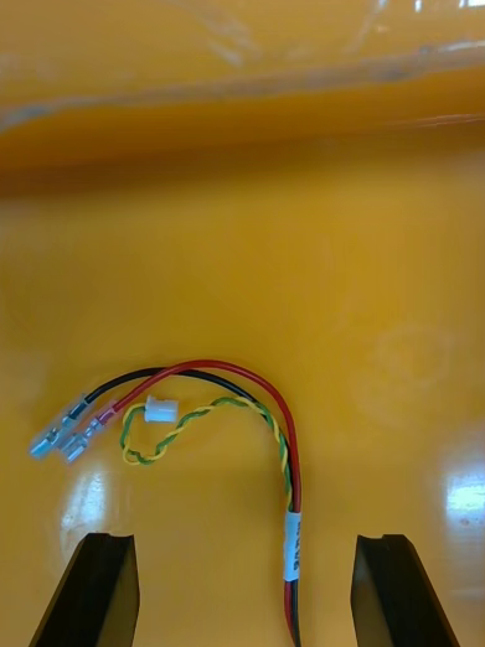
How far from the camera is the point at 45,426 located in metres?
0.139

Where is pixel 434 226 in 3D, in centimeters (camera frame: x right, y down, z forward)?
(4.5, -2.3, 11.4)

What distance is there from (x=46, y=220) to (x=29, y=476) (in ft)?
0.252

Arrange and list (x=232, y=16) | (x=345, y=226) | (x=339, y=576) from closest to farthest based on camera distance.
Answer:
(x=232, y=16) < (x=345, y=226) < (x=339, y=576)

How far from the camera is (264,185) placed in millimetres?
113

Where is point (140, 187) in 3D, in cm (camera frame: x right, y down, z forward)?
(-2.4, -3.2, 11.5)

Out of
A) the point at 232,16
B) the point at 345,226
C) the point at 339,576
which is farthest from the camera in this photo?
the point at 339,576

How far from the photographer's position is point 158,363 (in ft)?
0.427

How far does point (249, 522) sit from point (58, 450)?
0.195 ft

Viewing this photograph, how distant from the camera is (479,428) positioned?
0.431 feet

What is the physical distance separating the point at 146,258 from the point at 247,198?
0.029 m

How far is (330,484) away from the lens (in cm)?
14.0

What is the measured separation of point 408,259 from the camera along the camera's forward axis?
0.384ft

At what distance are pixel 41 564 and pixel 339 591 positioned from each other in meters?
0.095

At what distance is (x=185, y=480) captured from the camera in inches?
5.61

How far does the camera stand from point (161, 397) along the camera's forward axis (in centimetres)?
13.4

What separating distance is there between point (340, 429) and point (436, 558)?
0.177ft

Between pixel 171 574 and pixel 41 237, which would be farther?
pixel 171 574

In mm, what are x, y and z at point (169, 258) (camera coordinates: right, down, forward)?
(-18, -16, 120)

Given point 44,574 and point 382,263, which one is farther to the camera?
point 44,574

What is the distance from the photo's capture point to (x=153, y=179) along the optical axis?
0.114m

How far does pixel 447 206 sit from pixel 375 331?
0.034 meters

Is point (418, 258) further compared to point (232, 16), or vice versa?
point (418, 258)
